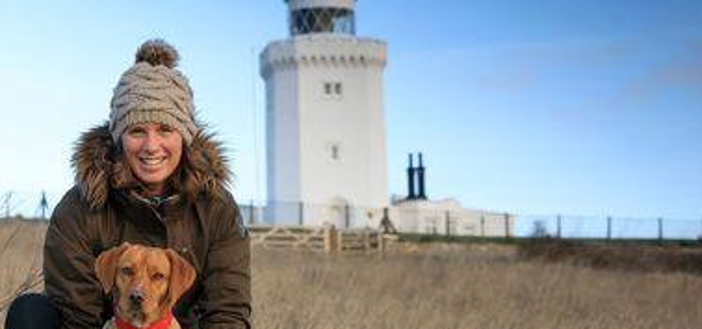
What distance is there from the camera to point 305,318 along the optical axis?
28.2 ft

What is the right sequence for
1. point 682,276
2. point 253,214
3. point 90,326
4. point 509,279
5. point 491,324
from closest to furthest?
point 90,326 → point 491,324 → point 509,279 → point 682,276 → point 253,214

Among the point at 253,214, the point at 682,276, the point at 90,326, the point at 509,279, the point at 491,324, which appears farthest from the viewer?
the point at 253,214

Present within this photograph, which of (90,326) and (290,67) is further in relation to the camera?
(290,67)

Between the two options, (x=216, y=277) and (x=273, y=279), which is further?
(x=273, y=279)

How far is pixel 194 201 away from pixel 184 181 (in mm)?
74

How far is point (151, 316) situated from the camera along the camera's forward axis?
2.93 m

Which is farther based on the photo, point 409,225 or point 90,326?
point 409,225

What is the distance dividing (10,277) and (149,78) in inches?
175

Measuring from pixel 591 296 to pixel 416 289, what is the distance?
8.75 feet

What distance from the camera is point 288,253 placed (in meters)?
20.8

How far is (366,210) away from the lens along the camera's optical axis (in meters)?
40.2

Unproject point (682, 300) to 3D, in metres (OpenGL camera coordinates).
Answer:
(4.84, -1.99, -16.18)

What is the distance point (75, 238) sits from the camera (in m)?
3.35

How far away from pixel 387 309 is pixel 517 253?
18493mm

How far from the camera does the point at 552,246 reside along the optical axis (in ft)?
94.3

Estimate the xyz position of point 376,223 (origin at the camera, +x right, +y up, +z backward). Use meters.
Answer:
(0.93, -2.21, -40.45)

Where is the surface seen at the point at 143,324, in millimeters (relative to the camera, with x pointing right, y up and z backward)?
(-569, -439, -2939)

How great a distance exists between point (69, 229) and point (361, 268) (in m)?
13.2

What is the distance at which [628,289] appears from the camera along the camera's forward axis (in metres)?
17.1

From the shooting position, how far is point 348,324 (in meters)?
8.84

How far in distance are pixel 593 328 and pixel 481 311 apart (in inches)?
58.6

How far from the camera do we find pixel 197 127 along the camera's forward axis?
3.60 meters
